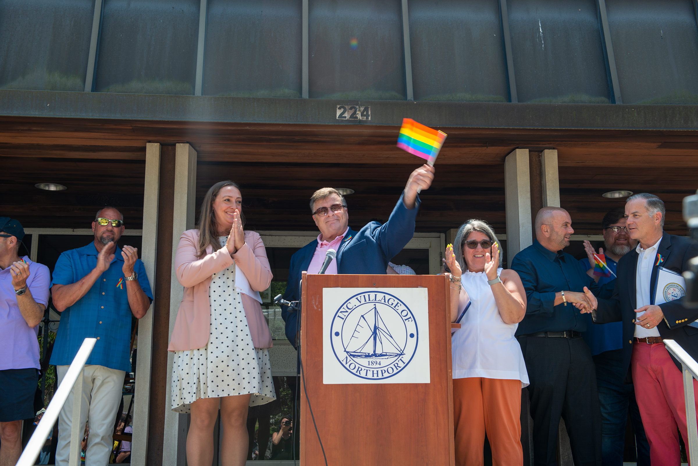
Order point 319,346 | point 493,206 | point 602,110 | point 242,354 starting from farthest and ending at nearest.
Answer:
point 493,206 > point 602,110 > point 242,354 > point 319,346

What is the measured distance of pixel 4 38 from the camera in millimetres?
3951

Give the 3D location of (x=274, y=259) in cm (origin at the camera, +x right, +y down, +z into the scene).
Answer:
(-88, 31, 688)

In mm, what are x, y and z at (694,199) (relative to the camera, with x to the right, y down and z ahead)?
(826, -80, 1388)

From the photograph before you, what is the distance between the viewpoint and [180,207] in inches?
162

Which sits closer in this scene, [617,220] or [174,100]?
[174,100]

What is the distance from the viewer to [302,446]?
244 cm

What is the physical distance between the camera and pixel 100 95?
367 centimetres

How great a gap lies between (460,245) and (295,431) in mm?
1439

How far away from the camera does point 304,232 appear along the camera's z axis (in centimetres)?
691

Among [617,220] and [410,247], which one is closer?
[617,220]

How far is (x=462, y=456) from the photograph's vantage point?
10.2 feet

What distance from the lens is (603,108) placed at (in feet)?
12.8

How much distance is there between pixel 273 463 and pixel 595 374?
2.99 m

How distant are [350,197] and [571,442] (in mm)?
3025

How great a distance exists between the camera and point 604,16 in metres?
4.23

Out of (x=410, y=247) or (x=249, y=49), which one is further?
(x=410, y=247)

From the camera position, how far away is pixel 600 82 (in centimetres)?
417

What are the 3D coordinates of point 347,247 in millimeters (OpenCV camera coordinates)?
(-7, 81, 3320)

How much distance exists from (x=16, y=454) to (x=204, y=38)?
9.87 ft

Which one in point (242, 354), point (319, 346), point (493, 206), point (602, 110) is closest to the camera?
point (319, 346)

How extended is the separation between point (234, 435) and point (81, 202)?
3.60 meters

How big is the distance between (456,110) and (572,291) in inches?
55.0
